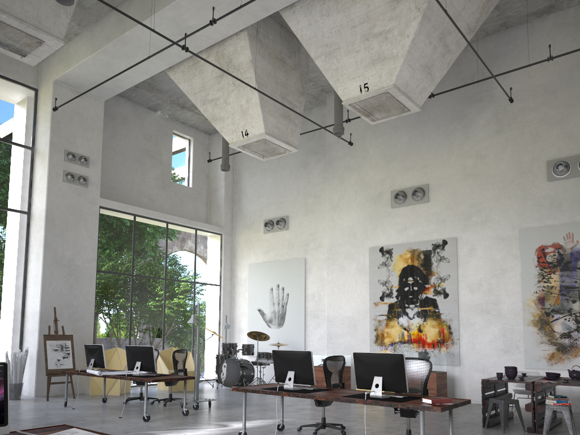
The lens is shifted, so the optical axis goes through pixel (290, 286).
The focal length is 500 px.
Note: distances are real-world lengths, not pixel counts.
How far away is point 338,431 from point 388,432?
2.55 feet

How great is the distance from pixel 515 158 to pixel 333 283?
5460mm

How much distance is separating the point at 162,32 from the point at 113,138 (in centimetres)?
495

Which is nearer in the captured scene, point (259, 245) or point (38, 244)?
point (38, 244)

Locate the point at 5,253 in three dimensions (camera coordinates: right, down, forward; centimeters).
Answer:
(-1376, -161, 2410)

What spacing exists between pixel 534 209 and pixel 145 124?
1140 cm

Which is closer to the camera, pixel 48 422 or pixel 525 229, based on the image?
pixel 48 422

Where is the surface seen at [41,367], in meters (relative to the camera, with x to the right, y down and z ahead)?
(-5.91, 1.92, 11.83)

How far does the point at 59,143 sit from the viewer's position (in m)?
12.5

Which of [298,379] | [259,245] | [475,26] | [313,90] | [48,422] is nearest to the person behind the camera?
[298,379]

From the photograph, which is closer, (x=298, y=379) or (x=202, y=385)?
(x=298, y=379)

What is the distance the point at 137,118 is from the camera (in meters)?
15.3

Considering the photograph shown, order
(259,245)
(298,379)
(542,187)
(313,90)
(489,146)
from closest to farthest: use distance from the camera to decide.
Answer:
1. (298,379)
2. (542,187)
3. (489,146)
4. (313,90)
5. (259,245)

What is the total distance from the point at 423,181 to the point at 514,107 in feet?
8.31

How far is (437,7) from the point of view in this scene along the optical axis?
8.47 m

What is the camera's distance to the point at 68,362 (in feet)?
38.1

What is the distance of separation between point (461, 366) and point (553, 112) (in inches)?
232

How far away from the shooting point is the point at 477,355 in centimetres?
1129

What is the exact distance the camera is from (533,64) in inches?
382

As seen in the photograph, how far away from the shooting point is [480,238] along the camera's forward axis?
11466 mm

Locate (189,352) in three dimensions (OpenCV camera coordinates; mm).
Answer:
(-2828, 1853, 13995)

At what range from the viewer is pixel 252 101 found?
1073 cm

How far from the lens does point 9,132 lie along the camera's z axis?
2995 centimetres
